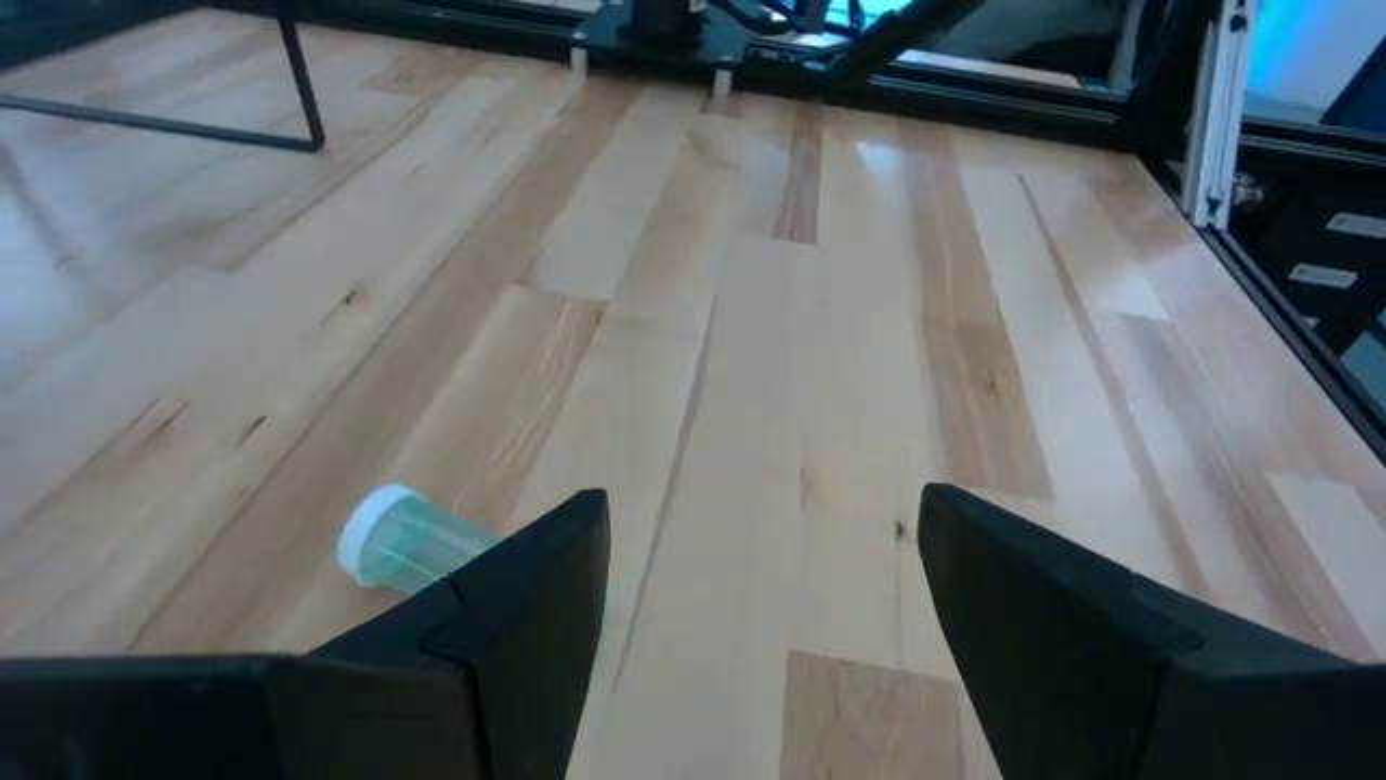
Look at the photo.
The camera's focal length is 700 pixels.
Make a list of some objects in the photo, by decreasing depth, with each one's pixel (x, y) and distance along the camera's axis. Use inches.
black metal frame: [299, 74]; 14.0 in
green plastic bottle: [397, 538]; 7.1 in

